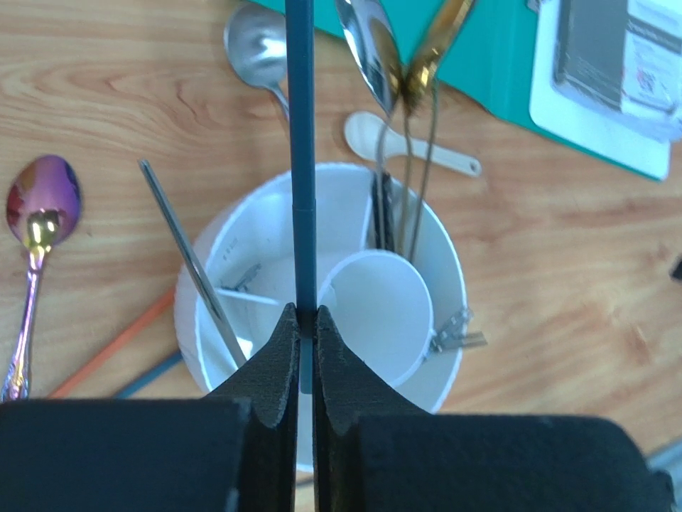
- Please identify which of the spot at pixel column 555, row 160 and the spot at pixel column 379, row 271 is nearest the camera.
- the spot at pixel column 379, row 271
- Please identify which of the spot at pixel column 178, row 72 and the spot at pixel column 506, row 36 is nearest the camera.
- the spot at pixel column 178, row 72
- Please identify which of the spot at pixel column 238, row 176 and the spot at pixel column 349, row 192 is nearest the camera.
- the spot at pixel column 349, row 192
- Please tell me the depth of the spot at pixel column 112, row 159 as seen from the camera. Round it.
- 26 centimetres
